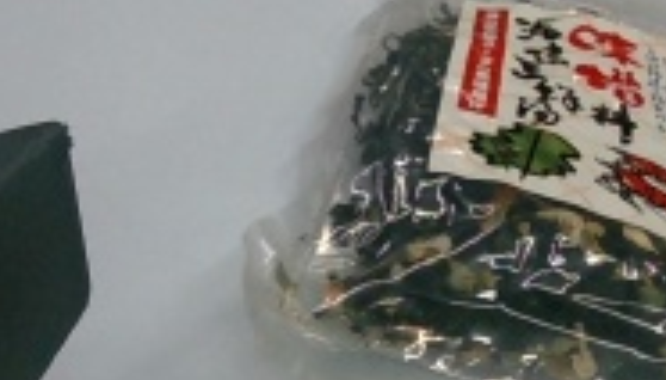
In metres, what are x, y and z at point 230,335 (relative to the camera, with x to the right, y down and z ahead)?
(-0.028, 0.041, 0.221)

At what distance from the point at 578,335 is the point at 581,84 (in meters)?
0.110

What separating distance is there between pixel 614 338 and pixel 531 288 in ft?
0.084

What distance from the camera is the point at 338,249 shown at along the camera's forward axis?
0.728 ft

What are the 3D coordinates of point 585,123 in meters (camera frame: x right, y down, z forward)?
(0.086, -0.022, 0.260)

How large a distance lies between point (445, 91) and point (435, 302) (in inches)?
3.35

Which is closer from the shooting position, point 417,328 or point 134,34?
point 417,328

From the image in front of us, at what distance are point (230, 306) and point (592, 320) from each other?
0.335ft

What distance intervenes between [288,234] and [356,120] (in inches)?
2.00

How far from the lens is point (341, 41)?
12.61 inches

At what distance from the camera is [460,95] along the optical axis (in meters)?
0.262

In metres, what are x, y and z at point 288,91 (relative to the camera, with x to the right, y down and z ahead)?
(-0.016, -0.037, 0.296)

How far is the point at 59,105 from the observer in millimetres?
279

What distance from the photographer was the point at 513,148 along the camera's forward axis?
0.243 metres

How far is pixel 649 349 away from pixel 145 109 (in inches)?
7.27

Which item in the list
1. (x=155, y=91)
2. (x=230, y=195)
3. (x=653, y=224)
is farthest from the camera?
(x=155, y=91)

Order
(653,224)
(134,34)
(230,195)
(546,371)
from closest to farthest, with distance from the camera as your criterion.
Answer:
1. (546,371)
2. (653,224)
3. (230,195)
4. (134,34)

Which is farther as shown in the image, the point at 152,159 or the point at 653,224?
the point at 152,159

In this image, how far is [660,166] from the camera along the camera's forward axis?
250mm

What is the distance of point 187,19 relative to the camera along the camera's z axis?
1.051 ft

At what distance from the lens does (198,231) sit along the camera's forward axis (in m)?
0.246

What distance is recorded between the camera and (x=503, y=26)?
11.97 inches

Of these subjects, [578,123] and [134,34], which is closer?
[578,123]
